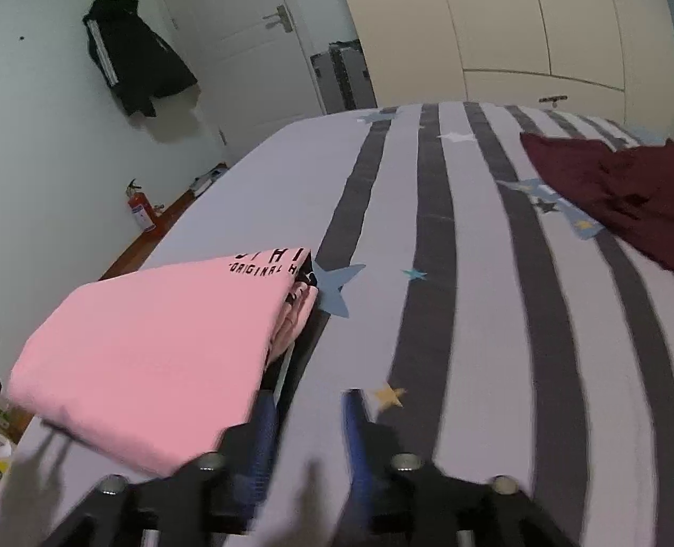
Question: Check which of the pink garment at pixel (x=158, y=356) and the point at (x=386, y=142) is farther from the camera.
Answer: point at (x=386, y=142)

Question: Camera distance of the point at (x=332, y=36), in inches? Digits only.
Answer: 60.5

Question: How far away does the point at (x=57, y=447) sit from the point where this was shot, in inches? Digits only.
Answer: 7.9

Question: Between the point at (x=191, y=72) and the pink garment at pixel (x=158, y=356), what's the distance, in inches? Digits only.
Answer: 93.9

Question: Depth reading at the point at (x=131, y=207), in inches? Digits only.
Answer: 60.4

